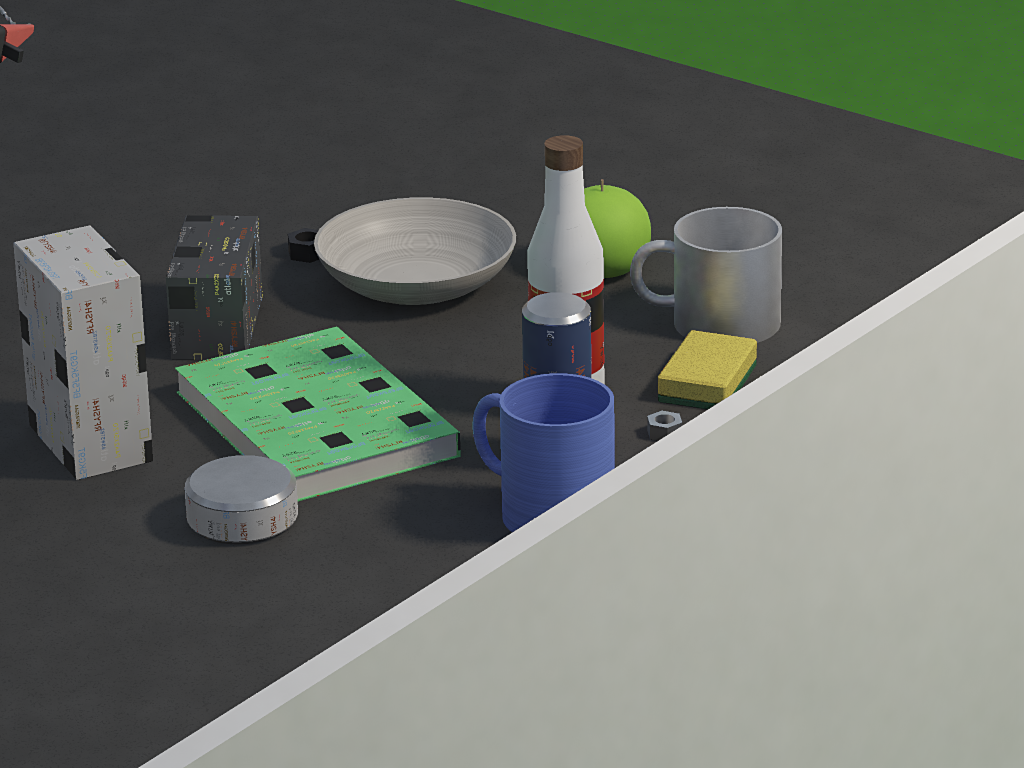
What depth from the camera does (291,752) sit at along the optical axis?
85.35 inches

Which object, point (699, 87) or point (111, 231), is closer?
point (111, 231)

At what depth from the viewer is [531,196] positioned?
11.107ft

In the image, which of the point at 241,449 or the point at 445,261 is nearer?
the point at 241,449

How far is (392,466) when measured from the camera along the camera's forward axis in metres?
2.922

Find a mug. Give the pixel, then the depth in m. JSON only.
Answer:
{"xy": [547, 441], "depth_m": 2.783}

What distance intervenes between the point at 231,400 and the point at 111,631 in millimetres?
325

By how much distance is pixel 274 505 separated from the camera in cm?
282.2

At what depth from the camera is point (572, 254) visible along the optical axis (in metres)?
2.930

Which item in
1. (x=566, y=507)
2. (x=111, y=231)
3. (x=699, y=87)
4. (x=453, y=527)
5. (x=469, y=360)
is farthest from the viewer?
(x=699, y=87)

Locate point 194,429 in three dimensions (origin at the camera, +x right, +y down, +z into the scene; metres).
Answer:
(-0.254, 0.036, 2.997)

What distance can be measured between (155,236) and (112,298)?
0.457 metres

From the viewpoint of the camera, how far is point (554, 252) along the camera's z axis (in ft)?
9.615

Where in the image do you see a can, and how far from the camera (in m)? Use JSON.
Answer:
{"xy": [241, 499], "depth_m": 2.821}

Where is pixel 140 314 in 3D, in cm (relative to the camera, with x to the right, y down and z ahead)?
(-28.7, -5.4, 289.0)

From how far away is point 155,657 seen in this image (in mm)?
2687

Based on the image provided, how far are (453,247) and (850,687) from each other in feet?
2.420

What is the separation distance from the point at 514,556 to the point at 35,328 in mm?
754

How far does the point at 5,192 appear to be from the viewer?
341.6 centimetres
